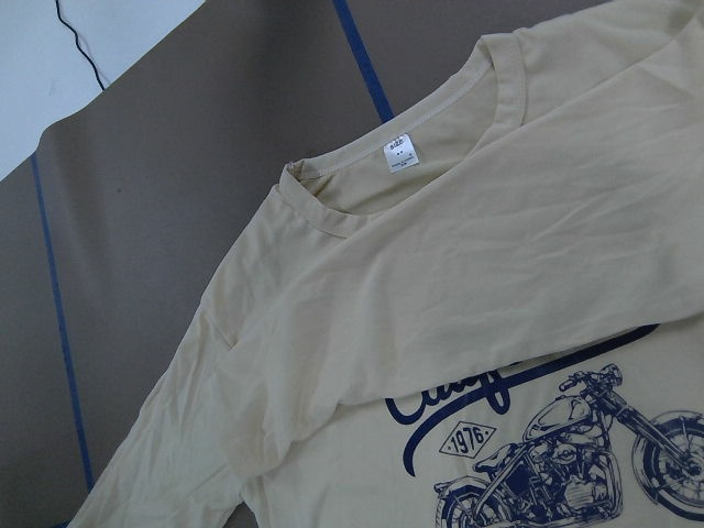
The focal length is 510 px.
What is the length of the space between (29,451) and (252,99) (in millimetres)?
433

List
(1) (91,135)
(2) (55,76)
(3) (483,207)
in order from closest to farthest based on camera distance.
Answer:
(3) (483,207), (1) (91,135), (2) (55,76)

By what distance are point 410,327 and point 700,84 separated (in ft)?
0.713

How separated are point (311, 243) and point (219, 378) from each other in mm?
136

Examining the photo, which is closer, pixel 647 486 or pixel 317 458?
pixel 647 486

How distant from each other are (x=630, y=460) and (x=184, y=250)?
14.60 inches

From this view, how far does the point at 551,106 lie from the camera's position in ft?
1.041

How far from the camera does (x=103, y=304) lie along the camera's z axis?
0.498m

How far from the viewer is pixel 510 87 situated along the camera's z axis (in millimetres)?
330

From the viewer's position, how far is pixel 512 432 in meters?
0.306

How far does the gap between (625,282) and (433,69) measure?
19.0 cm

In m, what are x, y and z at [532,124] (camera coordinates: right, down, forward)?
(0.113, -0.086, 0.318)

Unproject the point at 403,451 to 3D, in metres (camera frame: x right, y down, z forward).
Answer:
(0.034, 0.126, 0.336)

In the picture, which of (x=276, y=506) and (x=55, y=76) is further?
(x=55, y=76)

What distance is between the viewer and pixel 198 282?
0.443 metres

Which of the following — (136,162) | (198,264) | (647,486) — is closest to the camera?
(647,486)

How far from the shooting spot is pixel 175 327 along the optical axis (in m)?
0.450

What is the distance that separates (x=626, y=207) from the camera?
28.8cm

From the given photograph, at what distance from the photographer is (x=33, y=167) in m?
0.581

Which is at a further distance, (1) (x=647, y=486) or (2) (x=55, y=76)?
(2) (x=55, y=76)

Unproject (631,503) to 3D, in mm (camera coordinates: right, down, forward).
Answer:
(151, 131, 273)

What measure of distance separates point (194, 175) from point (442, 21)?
0.247m

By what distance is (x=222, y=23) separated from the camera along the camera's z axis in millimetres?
461
